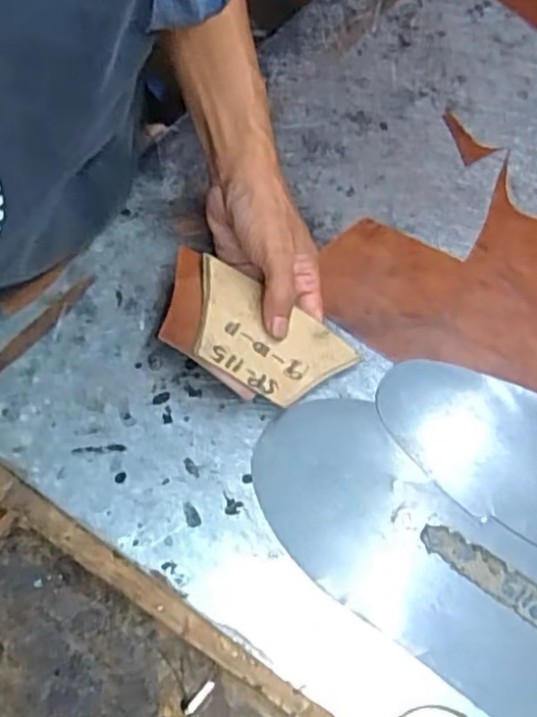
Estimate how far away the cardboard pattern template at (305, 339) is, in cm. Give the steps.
Edge pixels: (203, 266), (358, 361)
True size ~ 12.5 cm
Size in the image = sqrt((358 - 203)**2 + (361 - 266)**2) = 182 px
Focal length ~ 680 px
Depth = focal length * true size / size in the image = 680 * 12.5 / 182 = 46.7 cm
